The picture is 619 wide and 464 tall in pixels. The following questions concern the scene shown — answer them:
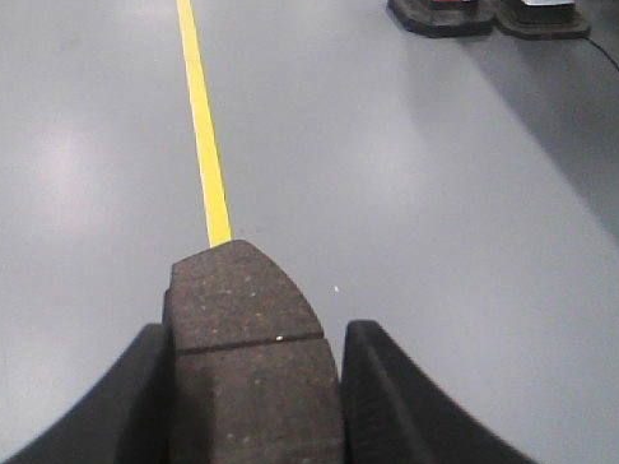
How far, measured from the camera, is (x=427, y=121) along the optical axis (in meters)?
1.985

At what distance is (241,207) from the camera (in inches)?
63.76

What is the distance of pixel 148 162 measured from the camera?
5.605 feet

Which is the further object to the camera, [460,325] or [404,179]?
[404,179]

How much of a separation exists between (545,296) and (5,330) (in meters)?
1.197

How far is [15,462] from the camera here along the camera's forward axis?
84 millimetres

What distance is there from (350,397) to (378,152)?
69.16 inches

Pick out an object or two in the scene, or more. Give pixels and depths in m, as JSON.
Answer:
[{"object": "groove", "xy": [250, 343], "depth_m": 0.137}]

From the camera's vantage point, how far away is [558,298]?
1.509 meters

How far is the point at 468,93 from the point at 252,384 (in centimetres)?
213.1

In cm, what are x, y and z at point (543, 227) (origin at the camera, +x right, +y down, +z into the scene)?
(59.9, -1.3, 168.0)

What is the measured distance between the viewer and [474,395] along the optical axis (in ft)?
4.254

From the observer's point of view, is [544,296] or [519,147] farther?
[519,147]

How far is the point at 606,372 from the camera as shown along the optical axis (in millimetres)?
1377

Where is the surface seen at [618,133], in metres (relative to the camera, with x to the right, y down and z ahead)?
(0.958, -0.310, 2.040)

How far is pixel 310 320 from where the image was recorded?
14.2 cm

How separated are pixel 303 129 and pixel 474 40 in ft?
3.022

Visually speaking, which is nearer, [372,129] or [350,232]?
[350,232]
